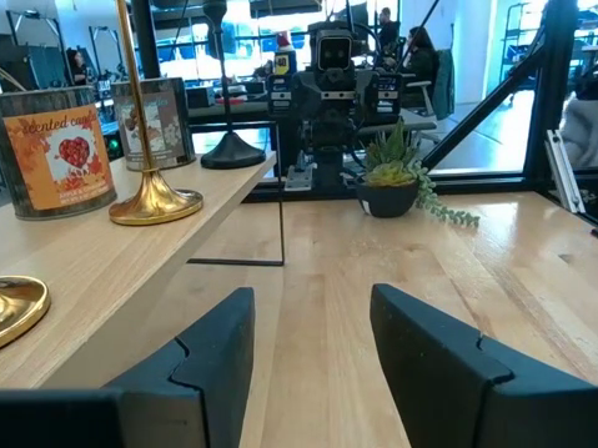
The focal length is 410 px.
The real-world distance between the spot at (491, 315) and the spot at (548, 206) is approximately 35.8 cm.
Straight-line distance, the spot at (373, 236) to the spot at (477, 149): 37.0 cm.
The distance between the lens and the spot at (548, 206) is 66.9 cm.
